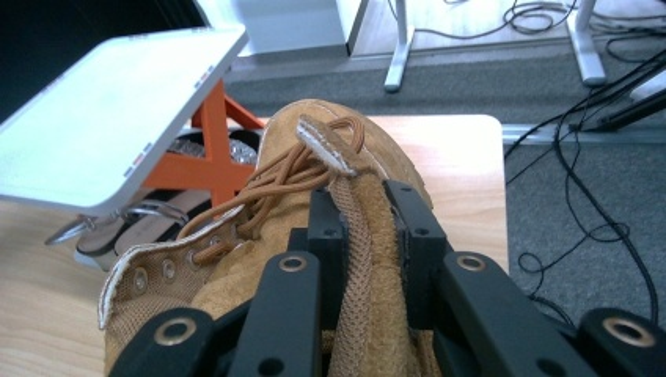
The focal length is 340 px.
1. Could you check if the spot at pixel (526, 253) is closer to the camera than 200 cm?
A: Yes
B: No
A
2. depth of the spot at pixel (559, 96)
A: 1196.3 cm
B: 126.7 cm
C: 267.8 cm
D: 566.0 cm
B
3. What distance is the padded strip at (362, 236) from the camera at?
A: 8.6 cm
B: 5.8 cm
A
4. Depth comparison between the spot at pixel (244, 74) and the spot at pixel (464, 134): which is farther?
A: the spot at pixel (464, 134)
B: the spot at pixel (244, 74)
B
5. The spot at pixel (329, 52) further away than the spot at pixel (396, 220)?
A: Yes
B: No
A
